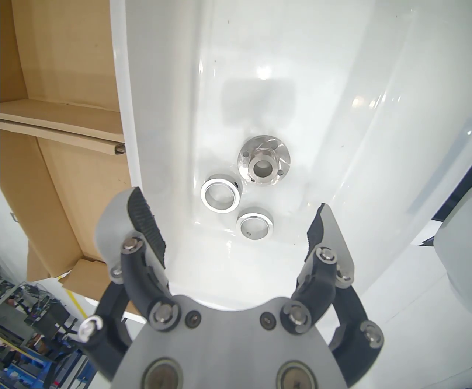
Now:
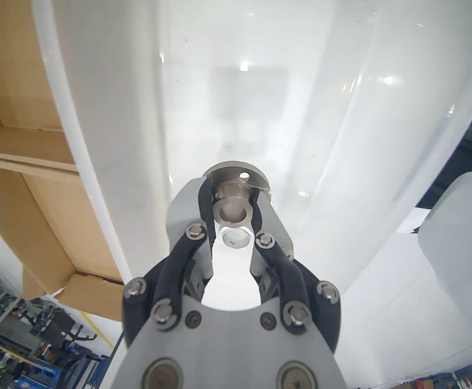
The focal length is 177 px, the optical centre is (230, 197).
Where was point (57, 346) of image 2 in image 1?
[50, 337]
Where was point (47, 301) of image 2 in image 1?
[43, 291]
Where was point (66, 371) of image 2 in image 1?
[56, 363]
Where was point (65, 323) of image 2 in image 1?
[59, 315]
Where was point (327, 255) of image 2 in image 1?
hidden
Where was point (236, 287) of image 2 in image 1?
[246, 283]
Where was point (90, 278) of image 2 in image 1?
[96, 264]
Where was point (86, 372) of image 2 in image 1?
[76, 366]
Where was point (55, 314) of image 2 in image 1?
[51, 304]
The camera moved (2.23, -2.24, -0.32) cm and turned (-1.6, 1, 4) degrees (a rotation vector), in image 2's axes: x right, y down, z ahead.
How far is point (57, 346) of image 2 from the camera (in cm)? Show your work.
Match in image 1: (50, 337)
Lens distortion: too large to triangulate
Estimated depth ≈ 224.4 cm
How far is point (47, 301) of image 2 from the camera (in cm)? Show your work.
Match in image 1: (43, 291)
Lens distortion: too large to triangulate
Estimated depth ≈ 234.5 cm
